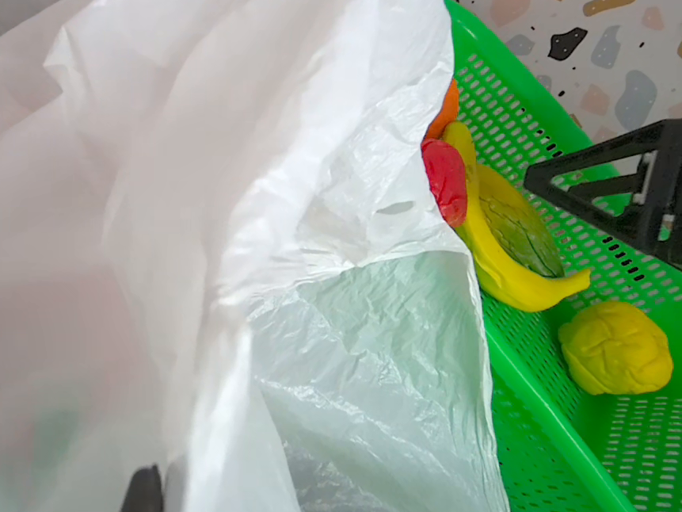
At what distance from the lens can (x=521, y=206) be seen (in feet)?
1.675

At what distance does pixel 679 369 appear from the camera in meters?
0.528

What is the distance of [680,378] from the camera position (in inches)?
20.71

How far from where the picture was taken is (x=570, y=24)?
74.9 centimetres

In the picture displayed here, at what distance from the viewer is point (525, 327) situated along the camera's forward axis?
529 mm

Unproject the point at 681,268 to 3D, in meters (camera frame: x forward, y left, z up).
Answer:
(0.363, -0.173, -0.003)

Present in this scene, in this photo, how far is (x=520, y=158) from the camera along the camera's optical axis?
534mm

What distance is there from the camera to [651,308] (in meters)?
0.547

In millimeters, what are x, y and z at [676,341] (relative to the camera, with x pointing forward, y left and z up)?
(536, -249, -58)

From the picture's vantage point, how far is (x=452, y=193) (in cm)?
43.2

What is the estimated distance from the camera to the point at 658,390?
0.529 m
